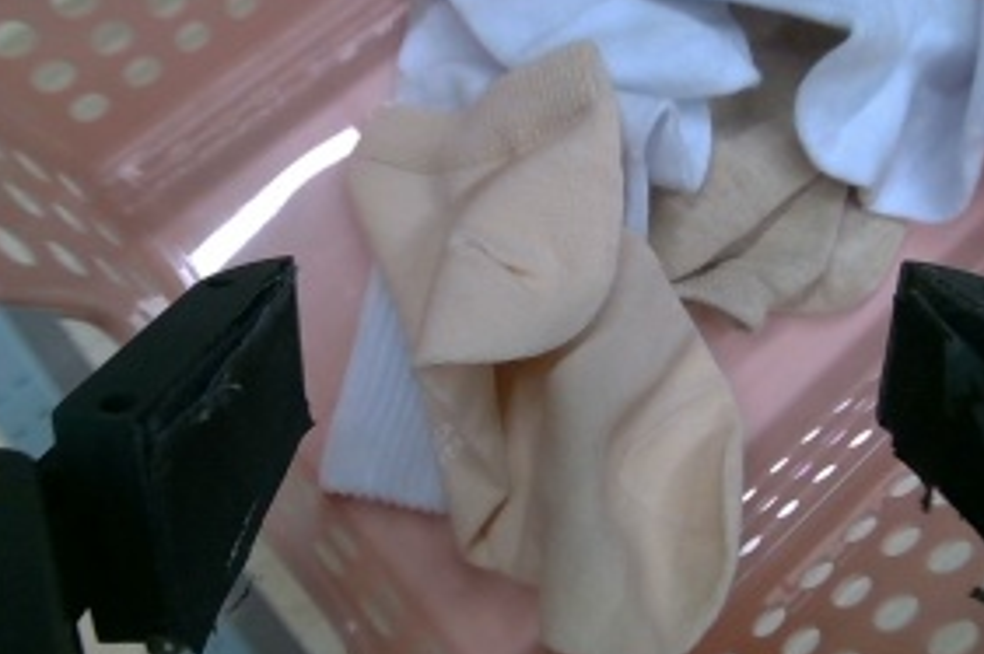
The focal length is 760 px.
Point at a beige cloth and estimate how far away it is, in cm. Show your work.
Location: (572, 382)
Opposite edges: (430, 419), (692, 328)
Apparent size = √((692 - 430)² + (419 - 328)²) = 277 px
Actual size ≈ 6.0 cm
Distance = focal length × actual size / apparent size = 760 × 6.0 / 277 = 16.5 cm
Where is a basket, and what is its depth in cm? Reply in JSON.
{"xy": [96, 47], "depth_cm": 16.9}
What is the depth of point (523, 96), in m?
0.172
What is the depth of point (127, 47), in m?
0.175
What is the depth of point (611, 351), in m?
0.156
